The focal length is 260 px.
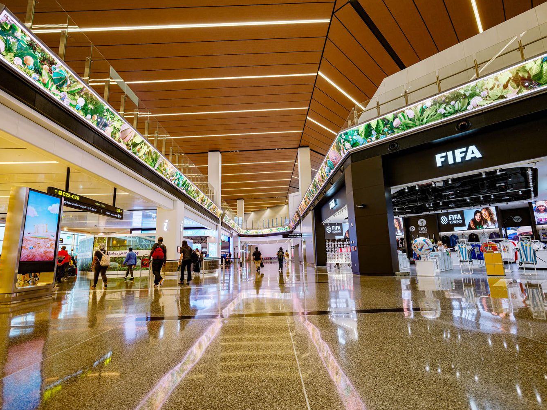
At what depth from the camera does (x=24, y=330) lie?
3.24 m

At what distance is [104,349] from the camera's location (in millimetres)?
2449

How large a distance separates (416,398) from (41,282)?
885 cm

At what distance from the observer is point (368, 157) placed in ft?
35.4

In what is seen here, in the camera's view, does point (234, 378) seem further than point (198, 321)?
No

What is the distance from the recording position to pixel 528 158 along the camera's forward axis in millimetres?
7930

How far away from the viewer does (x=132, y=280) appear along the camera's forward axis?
1147cm

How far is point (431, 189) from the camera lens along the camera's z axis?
12.6m

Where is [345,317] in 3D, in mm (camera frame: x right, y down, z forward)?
(943, 1492, 3453)

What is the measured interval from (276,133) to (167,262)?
1127 cm

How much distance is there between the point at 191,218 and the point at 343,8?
14.3m

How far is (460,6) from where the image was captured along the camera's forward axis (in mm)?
9380

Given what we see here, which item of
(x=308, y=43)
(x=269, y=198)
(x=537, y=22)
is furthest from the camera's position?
(x=269, y=198)

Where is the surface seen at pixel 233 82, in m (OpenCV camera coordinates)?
(-1.93, -5.85, 12.80)

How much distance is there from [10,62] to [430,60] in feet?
41.7

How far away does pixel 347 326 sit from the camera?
3048mm

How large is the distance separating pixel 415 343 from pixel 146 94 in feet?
48.6

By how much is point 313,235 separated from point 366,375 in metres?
19.6

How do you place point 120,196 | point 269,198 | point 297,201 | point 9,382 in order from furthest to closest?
point 269,198
point 297,201
point 120,196
point 9,382

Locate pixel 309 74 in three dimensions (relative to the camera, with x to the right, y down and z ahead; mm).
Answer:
(1685, -6139, 12685)

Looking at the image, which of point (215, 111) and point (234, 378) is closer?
point (234, 378)

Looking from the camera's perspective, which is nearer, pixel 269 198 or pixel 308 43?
pixel 308 43

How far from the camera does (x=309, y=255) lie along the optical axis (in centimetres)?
2278
